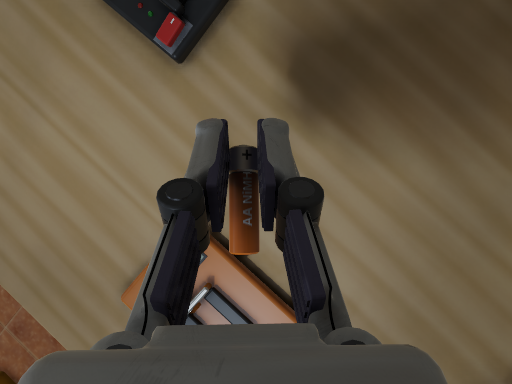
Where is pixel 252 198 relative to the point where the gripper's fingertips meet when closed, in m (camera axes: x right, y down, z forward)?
(0.004, 0.016, 0.008)

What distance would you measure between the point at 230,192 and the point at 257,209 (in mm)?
14

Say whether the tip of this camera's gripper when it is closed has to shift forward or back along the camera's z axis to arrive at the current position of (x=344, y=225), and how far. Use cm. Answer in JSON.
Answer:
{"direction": "forward", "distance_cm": 10.6}

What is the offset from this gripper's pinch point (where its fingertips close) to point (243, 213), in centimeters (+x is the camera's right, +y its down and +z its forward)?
(0.0, 2.2, 0.7)

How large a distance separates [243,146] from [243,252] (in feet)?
0.154

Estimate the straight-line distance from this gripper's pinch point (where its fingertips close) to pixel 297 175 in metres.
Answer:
0.027

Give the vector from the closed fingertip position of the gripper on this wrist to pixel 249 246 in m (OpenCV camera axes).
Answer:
(0.003, 0.037, 0.006)

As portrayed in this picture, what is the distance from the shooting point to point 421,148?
0.230 meters

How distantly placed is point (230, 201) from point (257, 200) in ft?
0.040

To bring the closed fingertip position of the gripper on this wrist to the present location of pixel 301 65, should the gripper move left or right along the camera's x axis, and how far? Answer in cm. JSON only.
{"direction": "right", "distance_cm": 3.9}

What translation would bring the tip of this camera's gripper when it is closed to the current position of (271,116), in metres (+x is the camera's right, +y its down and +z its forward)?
(0.017, -0.044, 0.108)

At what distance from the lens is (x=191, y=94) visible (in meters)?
0.251

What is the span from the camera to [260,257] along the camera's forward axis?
0.828ft

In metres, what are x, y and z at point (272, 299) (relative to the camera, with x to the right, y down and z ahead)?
(0.012, 0.081, 0.241)

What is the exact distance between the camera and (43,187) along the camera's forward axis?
27.5 cm

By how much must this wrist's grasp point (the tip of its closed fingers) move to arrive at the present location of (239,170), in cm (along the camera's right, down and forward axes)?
(-0.2, 0.3, 0.9)

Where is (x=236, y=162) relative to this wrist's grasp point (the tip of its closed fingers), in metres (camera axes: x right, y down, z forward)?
(-0.003, 0.000, 0.009)

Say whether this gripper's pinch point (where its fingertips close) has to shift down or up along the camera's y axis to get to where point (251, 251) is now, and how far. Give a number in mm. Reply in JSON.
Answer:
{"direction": "down", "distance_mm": 39}

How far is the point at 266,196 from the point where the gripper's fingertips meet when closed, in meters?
0.031

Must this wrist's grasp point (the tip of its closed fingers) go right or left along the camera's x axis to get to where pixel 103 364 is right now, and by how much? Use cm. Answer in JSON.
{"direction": "left", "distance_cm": 1.9}
